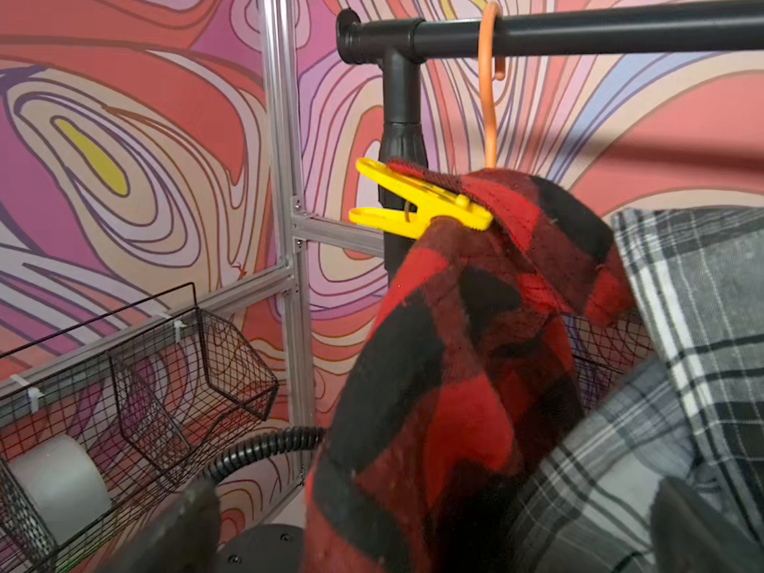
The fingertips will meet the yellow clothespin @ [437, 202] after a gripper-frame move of 3 mm left, 22 mm up and 106 mm forward.
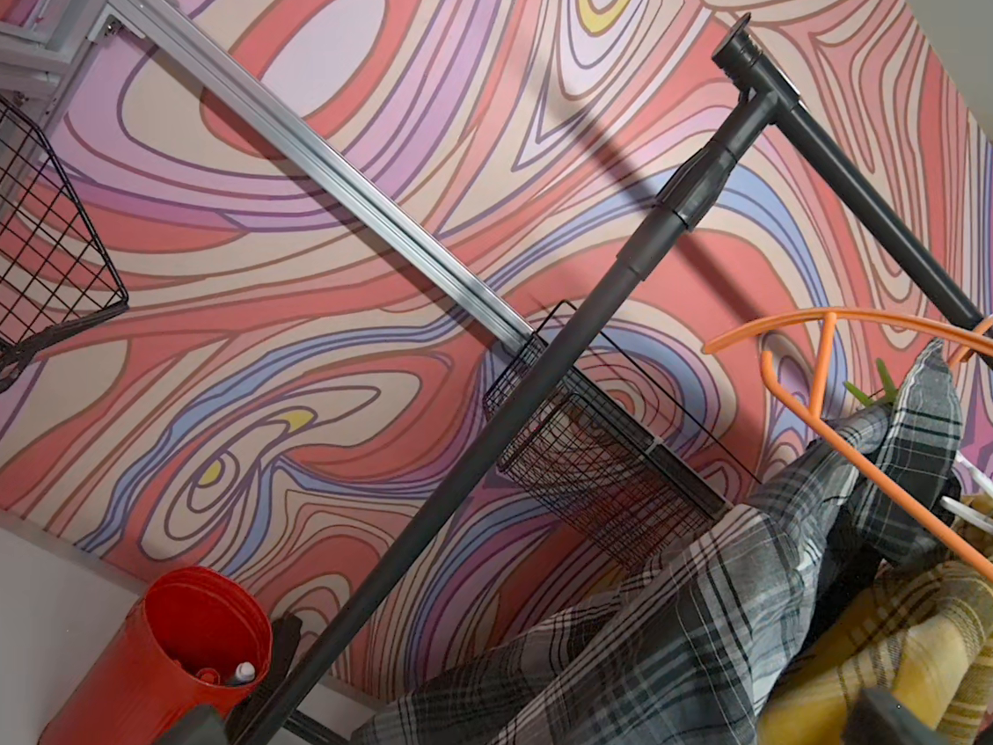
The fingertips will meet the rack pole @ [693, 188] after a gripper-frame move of 119 mm right, 33 mm up and 342 mm forward.
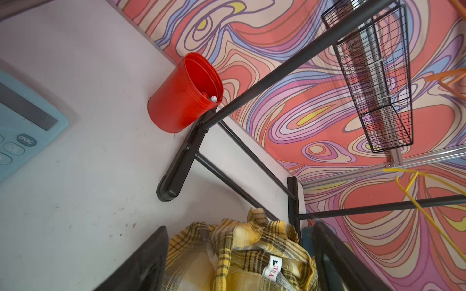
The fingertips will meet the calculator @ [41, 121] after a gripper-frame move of 260 mm left, 13 mm up and 146 mm forward.
